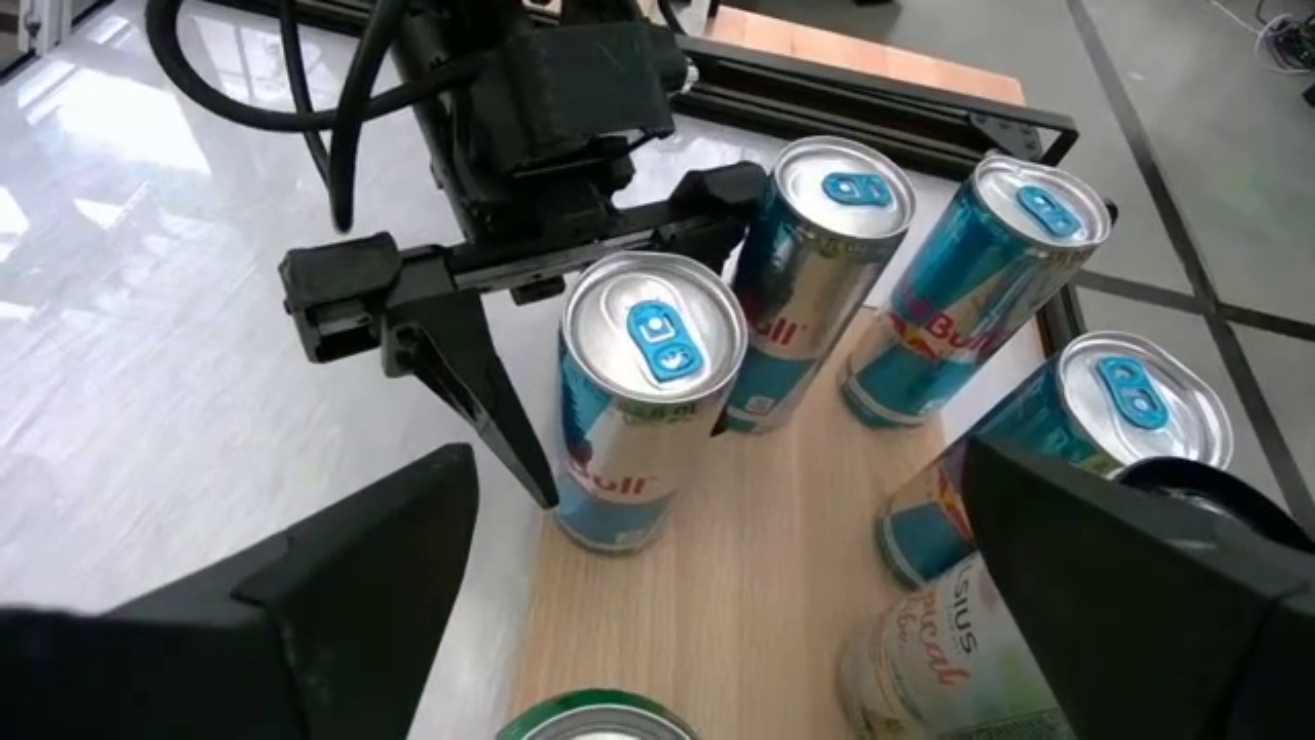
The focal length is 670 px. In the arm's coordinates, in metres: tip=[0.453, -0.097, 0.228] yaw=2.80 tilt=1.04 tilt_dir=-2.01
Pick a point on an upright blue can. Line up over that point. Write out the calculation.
Upright blue can: pixel (625, 391)
Going straight down, the gripper lands: below the image
Gap right in the image ~ -0.011 m
Gap up in the image ~ 0.060 m
Image right, in the arm's axes = (cos(yaw), sin(yaw)) = (cos(2.80), sin(2.80)) = (-0.942, 0.335)
Image up, in the arm's axes = (-sin(yaw), cos(yaw)) = (-0.335, -0.942)
Move = gap right * image right + gap up * image up = -0.011 * (-0.942, 0.335) + 0.060 * (-0.335, -0.942) = (-0.010, -0.060) m
Goal = tip + move = (0.453, -0.097) + (-0.010, -0.060) = (0.443, -0.157) m
Distance to move = sqrt((-0.010)**2 + (-0.060)**2) = 0.061 m
Already lined up (within 0.02 m)? 0.061 >= 0.02, so no
